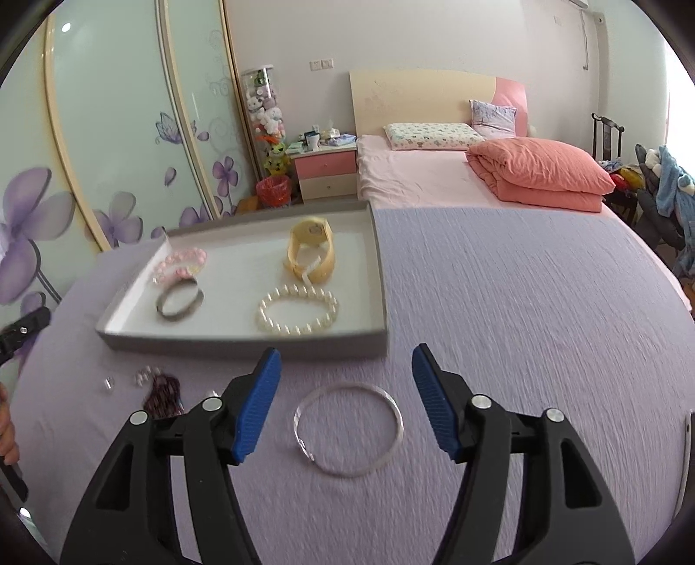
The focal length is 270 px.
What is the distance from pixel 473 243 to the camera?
296 mm

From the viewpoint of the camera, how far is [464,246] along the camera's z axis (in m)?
0.292

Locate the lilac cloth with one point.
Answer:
(521, 326)

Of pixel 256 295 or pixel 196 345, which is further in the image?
pixel 256 295

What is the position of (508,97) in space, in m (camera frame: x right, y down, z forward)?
(1.315, -1.512, 1.496)

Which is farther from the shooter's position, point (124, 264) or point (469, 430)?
point (124, 264)

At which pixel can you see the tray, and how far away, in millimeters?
(243, 343), 186 millimeters

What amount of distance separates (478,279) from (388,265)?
96 millimetres

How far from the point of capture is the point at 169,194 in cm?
107.0

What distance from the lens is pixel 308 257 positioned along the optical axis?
303 millimetres

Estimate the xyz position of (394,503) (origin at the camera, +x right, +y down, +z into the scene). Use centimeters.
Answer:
(2.8, 13.3, 11.8)

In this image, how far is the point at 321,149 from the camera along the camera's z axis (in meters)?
1.715

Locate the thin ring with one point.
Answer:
(349, 430)

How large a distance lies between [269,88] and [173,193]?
108.2 cm

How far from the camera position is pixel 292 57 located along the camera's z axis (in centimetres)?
148.0

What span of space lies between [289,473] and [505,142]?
141.4 cm

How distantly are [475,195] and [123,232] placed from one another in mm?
1485

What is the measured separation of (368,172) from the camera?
51.60 inches

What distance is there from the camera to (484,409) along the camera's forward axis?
6.8cm

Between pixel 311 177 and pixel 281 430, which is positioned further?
pixel 311 177
